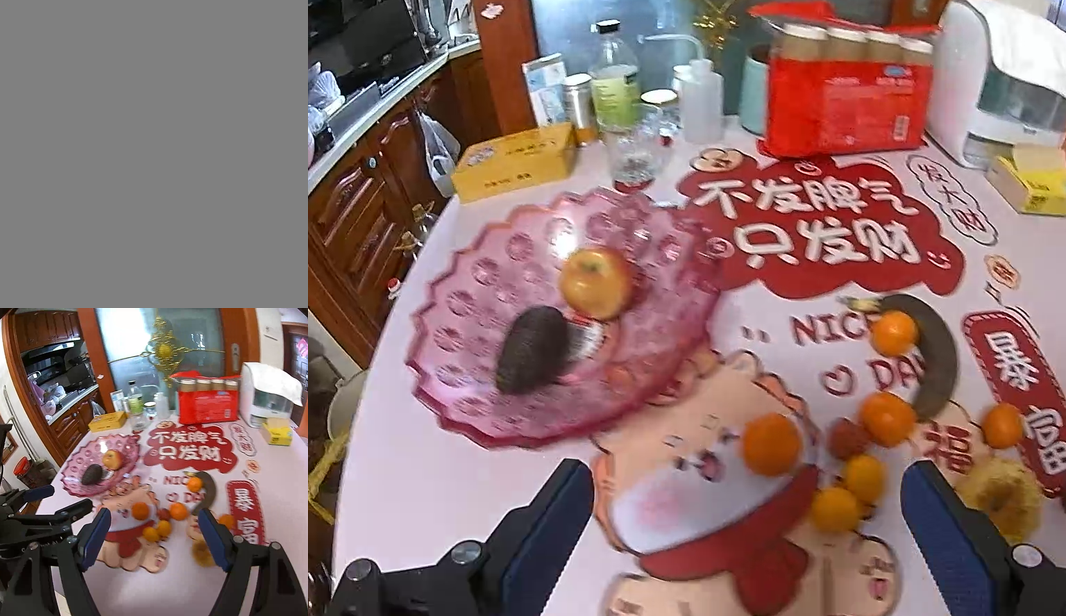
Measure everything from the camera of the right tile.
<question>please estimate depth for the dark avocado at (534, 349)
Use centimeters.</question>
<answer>32.0 cm or so.</answer>
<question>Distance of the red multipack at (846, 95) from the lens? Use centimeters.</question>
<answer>The depth is 50.8 cm.</answer>
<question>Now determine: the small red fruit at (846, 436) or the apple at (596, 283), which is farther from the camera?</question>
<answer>The apple is deeper.</answer>
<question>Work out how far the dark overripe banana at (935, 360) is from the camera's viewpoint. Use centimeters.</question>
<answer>It's about 31.4 cm away.</answer>
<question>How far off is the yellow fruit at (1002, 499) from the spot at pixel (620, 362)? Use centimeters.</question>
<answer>Estimated: 31.9 cm.</answer>
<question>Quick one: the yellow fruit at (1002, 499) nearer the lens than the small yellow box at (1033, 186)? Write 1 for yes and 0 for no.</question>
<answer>1</answer>
